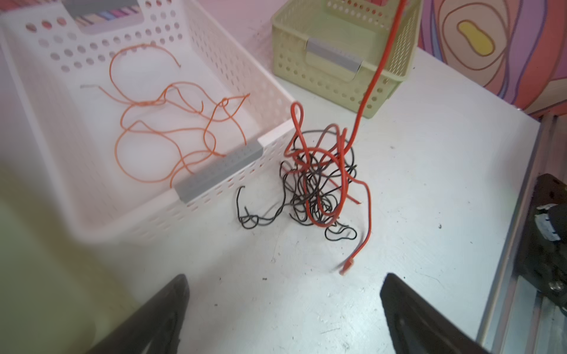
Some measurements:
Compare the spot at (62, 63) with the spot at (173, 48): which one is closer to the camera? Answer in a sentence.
Of the two, the spot at (62, 63) and the spot at (173, 48), the one nearest the camera is the spot at (62, 63).
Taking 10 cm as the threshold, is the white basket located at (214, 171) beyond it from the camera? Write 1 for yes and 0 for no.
1
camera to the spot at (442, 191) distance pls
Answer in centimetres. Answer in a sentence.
The camera is separated from the spot at (442, 191) by 29.1 cm.
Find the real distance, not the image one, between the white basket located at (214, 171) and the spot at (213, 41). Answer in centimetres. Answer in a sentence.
The real-world distance between the white basket located at (214, 171) and the spot at (213, 41) is approximately 21.9 cm.
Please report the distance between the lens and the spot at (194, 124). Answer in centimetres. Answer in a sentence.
The picture puts the spot at (194, 124) at a depth of 28.1 cm.
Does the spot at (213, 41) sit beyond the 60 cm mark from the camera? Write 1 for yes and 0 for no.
0
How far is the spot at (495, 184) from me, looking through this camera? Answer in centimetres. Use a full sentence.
The distance from the camera to the spot at (495, 184) comes out to 31.2 cm.
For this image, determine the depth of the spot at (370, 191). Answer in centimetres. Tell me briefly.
The depth at the spot at (370, 191) is 27.4 cm.
